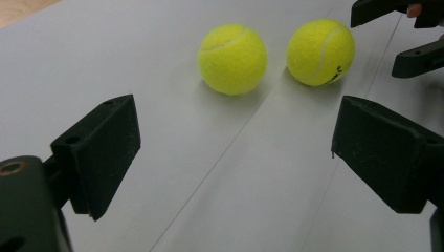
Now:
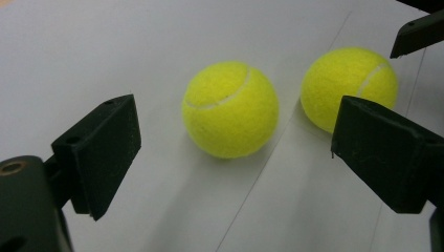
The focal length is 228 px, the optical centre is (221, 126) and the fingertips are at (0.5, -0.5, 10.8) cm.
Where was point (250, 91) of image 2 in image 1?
[246, 38]
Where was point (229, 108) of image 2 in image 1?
[231, 47]
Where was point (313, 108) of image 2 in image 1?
[293, 62]
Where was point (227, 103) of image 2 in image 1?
[230, 44]
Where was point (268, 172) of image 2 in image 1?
[261, 111]
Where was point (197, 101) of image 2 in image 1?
[209, 45]
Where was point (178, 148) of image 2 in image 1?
[193, 93]
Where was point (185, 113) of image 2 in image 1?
[200, 57]
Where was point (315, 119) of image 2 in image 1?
[295, 71]
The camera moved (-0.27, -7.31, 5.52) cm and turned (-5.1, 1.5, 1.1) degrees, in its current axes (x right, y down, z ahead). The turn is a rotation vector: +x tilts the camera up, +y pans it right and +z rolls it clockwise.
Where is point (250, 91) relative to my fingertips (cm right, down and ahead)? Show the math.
In image 1: (246, 38)
Lens distortion: small
Without the rotation = (246, 38) rotated by (5.1, -1.5, -1.1) degrees = (239, 14)
Shift in y = 14 − 91 = -77 px
Pixels from centre = 14 − 126 = -112 px
Depth = (focal length × move down − pixels from centre × move ahead) ÷ shift = (228 × (-7.31) − (-112) × 5.52) ÷ (-77) = (-1666.68 − (-618.24)) ÷ (-77) = -1048.44 ÷ (-77) = 13.6 cm
Right of the camera = (x − centre x) × depth ÷ focal length = (250 − 221) × 13.6 ÷ 228 = 1.7 cm
Down from the camera = (y − centre y) × depth ÷ focal length = (91 − 126) × 13.6 ÷ 228 = -2.1 cm
From the fingertips = (right, down, depth) − fingertips = (1.7, -2.1, 13.6) − (0.5, -0.5, 10.8) = (1.2, -1.6, 2.8) cm
Between the fingers? no
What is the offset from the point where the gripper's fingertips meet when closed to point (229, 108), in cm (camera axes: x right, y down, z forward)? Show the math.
In image 1: (231, 47)
Lens distortion: small
Without the rotation = (231, 47) rotated by (5.1, -1.5, -1.1) degrees = (224, 23)
Shift in y = 23 − 108 = -85 px
Pixels from centre = 23 − 126 = -103 px
Depth = (focal length × move down − pixels from centre × move ahead) ÷ shift = (228 × (-7.31) − (-103) × 5.52) ÷ (-85) = (-1666.68 − (-568.56)) ÷ (-85) = -1098.12 ÷ (-85) = 12.9 cm
Right of the camera = (x − centre x) × depth ÷ focal length = (229 − 221) × 12.9 ÷ 228 = 0.5 cm
Down from the camera = (y − centre y) × depth ÷ focal length = (108 − 126) × 12.9 ÷ 228 = -1.0 cm
From the fingertips = (right, down, depth) − fingertips = (0.5, -1.0, 12.9) − (0.5, -0.5, 10.8) = (0.0, -0.5, 2.1) cm
Between the fingers? no
